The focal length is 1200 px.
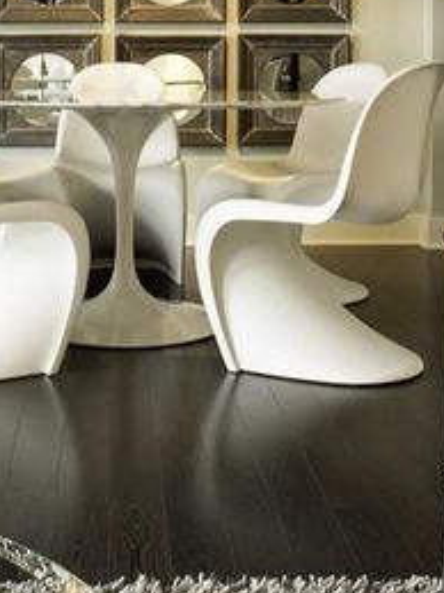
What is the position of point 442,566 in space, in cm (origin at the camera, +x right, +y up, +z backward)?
(35, -43, -201)

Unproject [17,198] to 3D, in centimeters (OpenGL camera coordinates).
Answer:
(-66, 32, -386)

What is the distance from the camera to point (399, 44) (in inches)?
235

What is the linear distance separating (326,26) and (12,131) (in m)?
1.64

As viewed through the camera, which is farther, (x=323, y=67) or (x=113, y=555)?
(x=323, y=67)

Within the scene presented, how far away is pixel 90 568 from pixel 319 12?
4.37 metres

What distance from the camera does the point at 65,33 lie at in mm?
5804

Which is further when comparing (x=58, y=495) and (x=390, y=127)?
(x=390, y=127)

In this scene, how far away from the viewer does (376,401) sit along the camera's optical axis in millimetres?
3127

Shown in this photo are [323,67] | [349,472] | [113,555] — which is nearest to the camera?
[113,555]

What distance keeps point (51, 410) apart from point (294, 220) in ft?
2.68

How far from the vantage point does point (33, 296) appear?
10.9 ft

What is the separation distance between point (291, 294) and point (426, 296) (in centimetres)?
131

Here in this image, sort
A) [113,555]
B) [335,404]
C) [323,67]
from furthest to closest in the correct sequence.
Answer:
1. [323,67]
2. [335,404]
3. [113,555]

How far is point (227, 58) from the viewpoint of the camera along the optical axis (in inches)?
233

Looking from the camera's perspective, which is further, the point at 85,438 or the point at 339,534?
the point at 85,438

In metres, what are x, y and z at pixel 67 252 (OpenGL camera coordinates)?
(-0.42, 0.12, -3.30)

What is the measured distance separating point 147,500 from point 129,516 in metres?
0.10

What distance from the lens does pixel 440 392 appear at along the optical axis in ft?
10.5

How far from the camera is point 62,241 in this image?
3293mm

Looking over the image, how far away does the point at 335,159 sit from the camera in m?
4.47

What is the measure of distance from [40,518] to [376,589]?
25.6 inches

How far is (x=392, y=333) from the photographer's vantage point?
3960 mm
